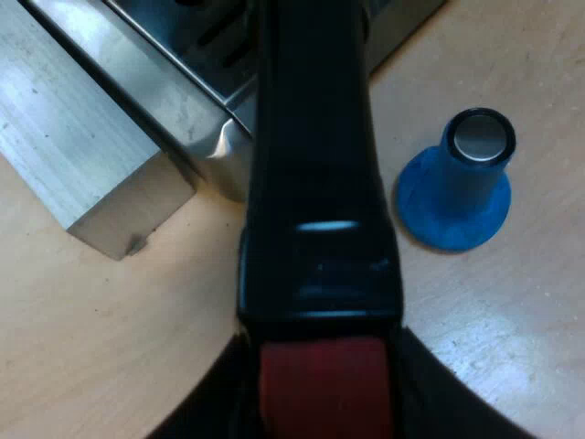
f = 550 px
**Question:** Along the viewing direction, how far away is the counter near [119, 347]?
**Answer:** I'd say 10.3 in.

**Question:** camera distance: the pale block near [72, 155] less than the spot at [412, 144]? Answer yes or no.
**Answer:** Yes.

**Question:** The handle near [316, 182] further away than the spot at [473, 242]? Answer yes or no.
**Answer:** No.

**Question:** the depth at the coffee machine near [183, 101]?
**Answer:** I'd say 9.1 in.

